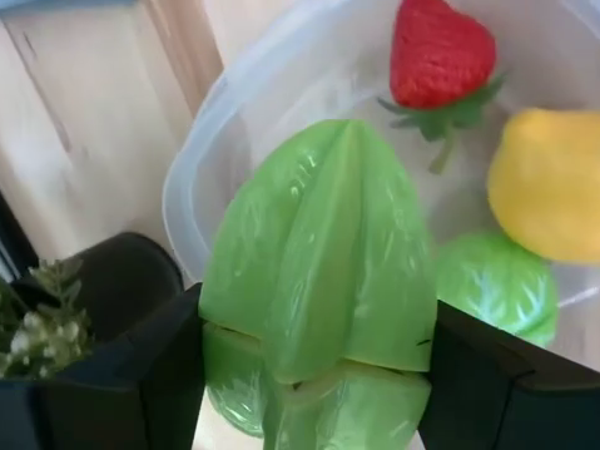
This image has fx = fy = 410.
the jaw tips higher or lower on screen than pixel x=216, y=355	higher
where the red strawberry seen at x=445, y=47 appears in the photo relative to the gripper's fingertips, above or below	above
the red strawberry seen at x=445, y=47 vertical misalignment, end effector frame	65 millimeters up
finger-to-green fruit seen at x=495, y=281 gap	70 millimeters
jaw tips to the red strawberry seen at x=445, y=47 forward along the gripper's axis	29 millimeters
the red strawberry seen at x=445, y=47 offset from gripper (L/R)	43 millimeters to the right
